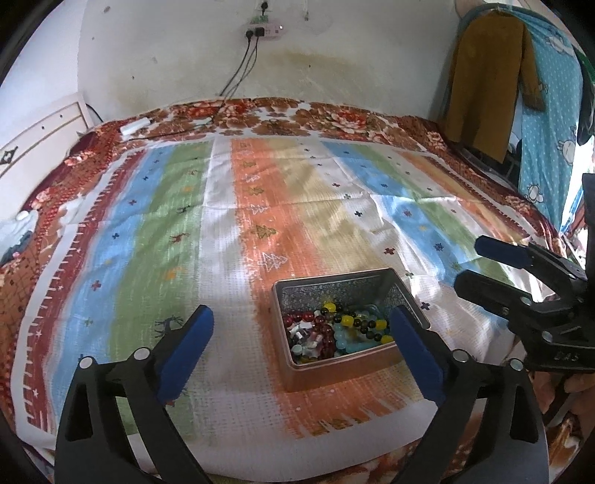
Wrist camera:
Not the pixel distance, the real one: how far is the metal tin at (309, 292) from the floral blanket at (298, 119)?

around 34.9 inches

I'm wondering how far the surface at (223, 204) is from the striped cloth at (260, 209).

around 2.9 inches

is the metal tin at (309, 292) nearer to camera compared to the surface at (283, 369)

no

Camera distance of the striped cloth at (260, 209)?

around 16.3 inches

